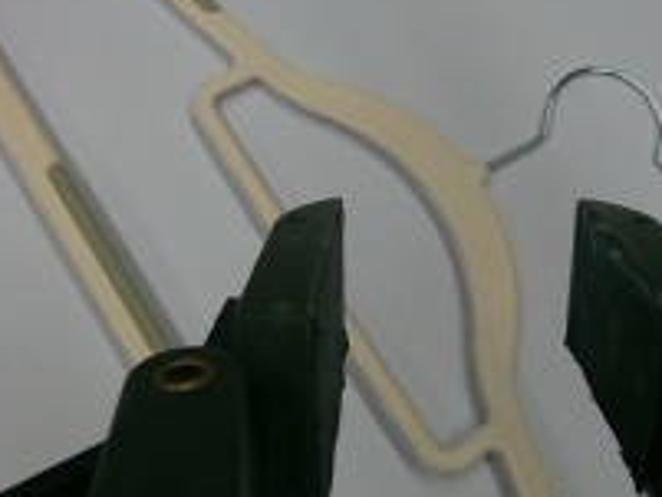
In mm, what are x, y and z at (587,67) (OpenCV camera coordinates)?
(99, -70, 265)

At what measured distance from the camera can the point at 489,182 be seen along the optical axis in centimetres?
25.1

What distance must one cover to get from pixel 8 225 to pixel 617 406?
0.690 feet

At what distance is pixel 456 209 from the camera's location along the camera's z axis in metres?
0.247

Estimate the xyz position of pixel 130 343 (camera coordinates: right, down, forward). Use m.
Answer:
(-0.062, 0.030, 0.232)

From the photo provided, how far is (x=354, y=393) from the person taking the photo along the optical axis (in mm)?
231

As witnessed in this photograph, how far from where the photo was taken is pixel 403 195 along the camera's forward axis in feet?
0.816

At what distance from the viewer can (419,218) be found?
0.810ft

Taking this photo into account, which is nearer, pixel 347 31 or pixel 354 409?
pixel 354 409

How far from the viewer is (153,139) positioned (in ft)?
0.821

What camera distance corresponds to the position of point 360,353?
23.3cm

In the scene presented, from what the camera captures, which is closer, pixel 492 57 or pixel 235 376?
pixel 235 376

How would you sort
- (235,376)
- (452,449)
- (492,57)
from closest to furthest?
(235,376) → (452,449) → (492,57)

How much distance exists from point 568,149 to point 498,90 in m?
0.034

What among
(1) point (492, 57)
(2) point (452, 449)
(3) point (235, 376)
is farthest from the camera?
(1) point (492, 57)

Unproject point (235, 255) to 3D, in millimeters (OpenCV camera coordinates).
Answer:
(-31, 2, 241)

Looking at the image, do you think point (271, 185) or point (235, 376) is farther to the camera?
point (271, 185)

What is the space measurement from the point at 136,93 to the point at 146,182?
0.033 metres

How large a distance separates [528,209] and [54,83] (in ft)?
0.560

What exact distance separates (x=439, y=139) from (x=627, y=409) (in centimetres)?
18.1

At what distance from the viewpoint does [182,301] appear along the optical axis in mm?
237

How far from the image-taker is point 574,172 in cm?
25.4

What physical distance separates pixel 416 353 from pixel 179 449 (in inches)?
6.96
